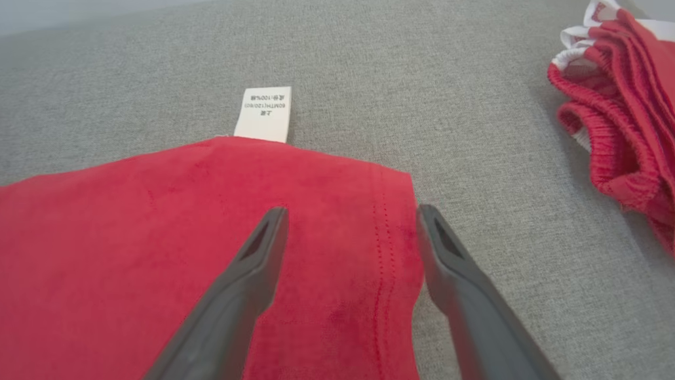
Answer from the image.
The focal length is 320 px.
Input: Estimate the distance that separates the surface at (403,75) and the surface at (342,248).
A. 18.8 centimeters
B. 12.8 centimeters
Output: B
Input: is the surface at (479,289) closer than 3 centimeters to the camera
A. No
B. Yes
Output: A
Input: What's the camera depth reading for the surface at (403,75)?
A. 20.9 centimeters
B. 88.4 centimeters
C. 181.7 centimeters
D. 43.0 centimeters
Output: A
